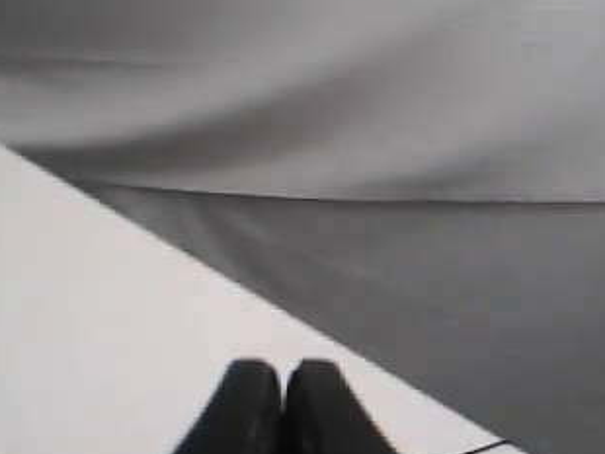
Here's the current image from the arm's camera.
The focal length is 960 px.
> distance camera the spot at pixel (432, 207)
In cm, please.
122.8 cm.
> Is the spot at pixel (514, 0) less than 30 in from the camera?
Nope.
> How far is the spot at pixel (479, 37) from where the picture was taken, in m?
1.113 m.
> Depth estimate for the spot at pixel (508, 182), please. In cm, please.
116.4 cm.
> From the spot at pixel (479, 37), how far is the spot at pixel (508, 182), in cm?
17.7 cm.
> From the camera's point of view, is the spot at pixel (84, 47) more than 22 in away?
Yep.
